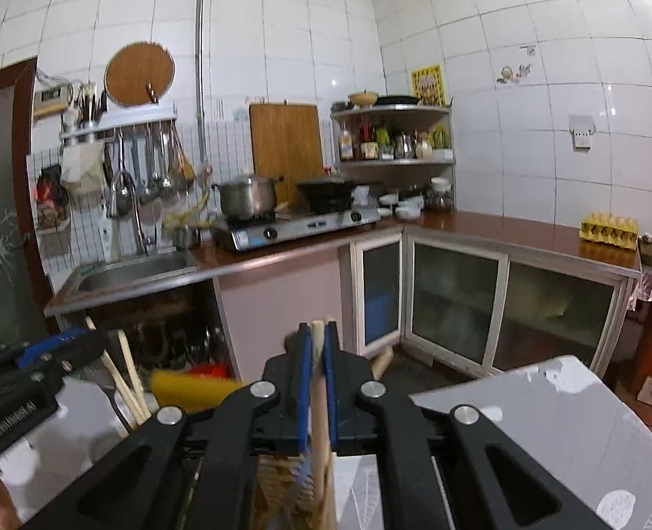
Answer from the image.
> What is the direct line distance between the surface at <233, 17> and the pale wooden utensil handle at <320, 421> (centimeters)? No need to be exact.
191 centimetres.
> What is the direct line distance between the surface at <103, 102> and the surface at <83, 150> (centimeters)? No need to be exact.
29 centimetres.
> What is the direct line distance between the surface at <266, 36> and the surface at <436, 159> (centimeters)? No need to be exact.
125 centimetres.
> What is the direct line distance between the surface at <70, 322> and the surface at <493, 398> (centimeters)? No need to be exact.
113 centimetres.
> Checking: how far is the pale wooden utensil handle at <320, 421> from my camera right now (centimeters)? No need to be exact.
11 centimetres.
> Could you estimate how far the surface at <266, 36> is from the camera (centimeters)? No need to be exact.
137 centimetres.
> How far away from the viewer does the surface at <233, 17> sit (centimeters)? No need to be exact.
123 centimetres.
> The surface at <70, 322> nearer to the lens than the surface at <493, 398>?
No.
